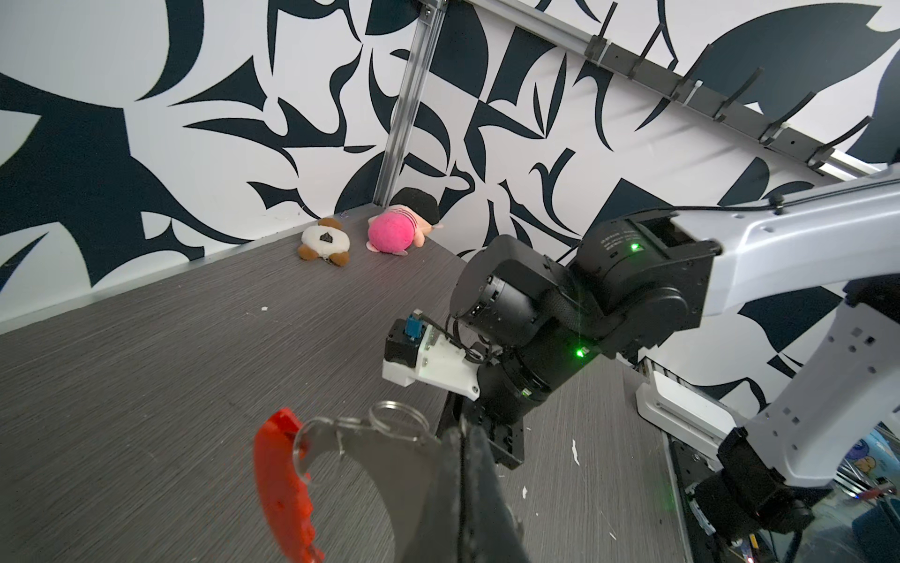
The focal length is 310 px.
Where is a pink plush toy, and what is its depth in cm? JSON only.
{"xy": [398, 229], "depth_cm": 60.5}
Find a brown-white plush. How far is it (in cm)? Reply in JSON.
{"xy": [326, 241], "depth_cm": 54.1}
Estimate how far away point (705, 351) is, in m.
0.671
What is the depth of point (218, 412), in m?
0.307
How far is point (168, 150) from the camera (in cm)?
37.0
